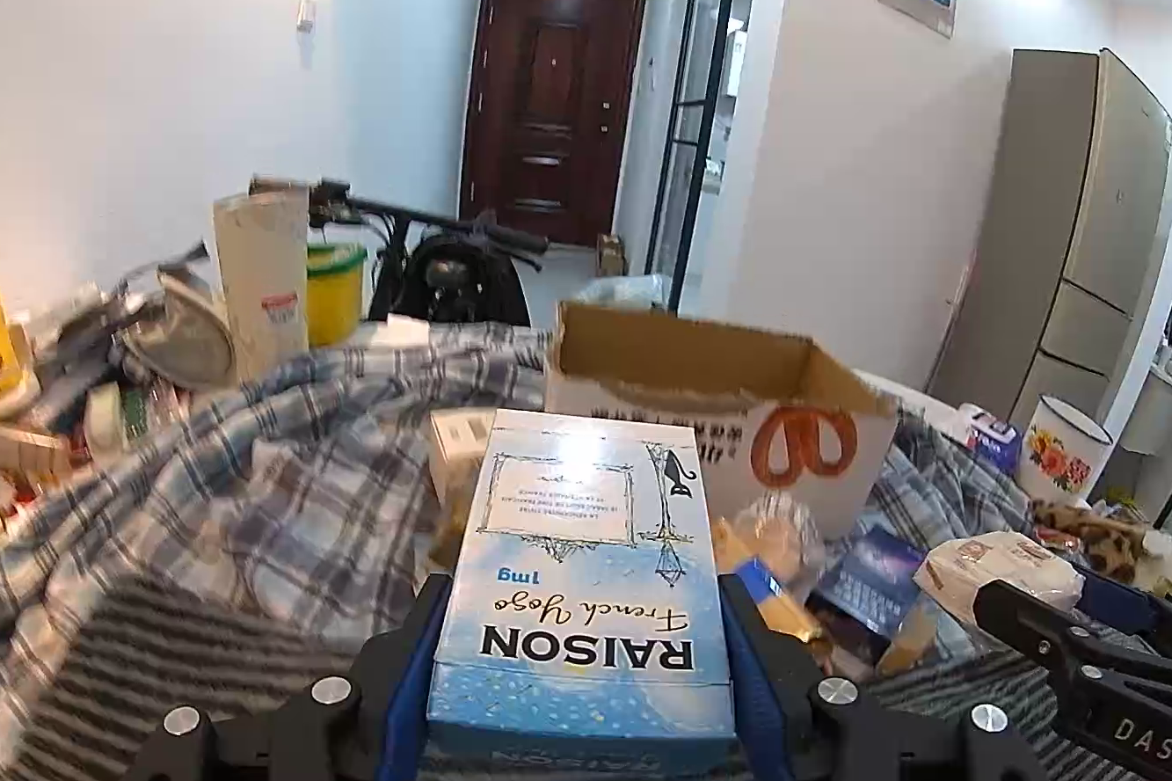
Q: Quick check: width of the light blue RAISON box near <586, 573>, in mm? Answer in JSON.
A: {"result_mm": 53}
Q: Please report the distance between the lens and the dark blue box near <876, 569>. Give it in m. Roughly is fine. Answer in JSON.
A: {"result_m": 0.26}
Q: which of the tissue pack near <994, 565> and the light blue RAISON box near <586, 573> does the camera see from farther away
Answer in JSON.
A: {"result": "tissue pack"}
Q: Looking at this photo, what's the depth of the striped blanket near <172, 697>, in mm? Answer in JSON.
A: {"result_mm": 129}
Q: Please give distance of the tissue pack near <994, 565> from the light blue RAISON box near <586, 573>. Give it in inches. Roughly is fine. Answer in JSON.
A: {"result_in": 7}
